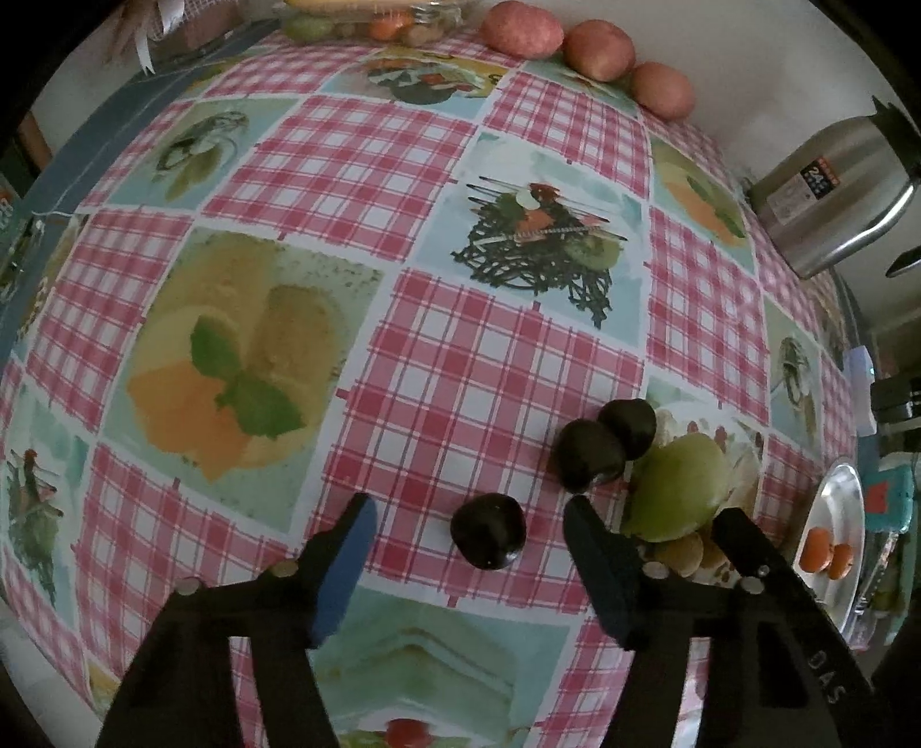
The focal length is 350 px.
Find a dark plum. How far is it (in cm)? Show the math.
Location: (488, 530)
Opposite edges: (458, 550), (524, 512)
Size in the image = sqrt((524 - 458)^2 + (550 - 512)^2) = 76 px
Real size: about 2.6 cm
Depth = focal length * real size / size in the image = 350 * 2.6 / 76 = 12.0 cm
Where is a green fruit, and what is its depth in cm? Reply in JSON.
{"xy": [680, 489], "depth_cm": 11.6}
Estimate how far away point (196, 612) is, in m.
0.051
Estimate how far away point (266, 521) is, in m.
0.113
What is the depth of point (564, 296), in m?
0.156
